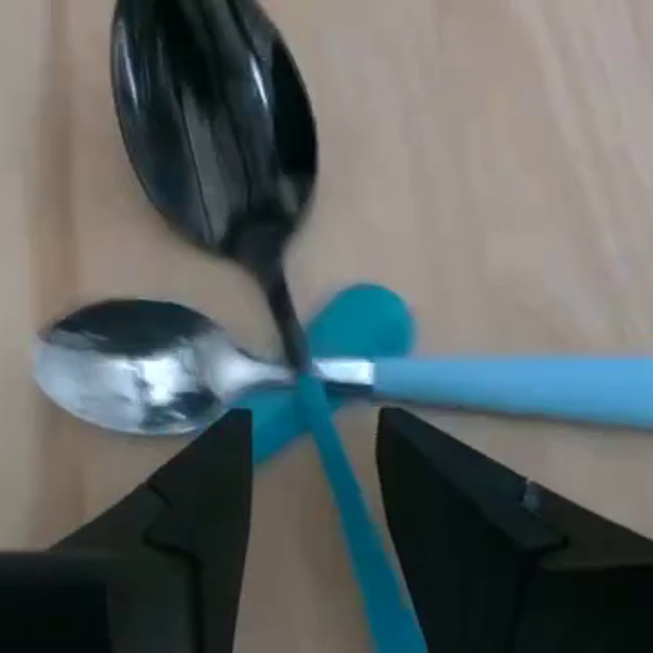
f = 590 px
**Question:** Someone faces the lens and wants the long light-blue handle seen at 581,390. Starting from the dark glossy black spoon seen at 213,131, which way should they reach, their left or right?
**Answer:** left

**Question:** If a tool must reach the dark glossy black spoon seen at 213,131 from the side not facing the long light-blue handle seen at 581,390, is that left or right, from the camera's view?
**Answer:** left

